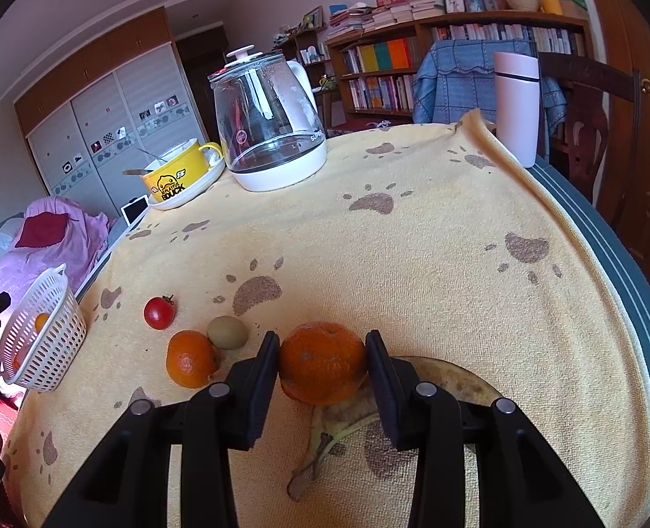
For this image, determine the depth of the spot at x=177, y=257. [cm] 29.0 cm.
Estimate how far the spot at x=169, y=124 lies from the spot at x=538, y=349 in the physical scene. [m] 3.814 m.
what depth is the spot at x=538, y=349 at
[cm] 12.3 cm.
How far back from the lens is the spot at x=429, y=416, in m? 0.064 m.
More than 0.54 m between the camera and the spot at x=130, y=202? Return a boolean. True
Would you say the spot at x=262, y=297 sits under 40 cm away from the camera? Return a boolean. True
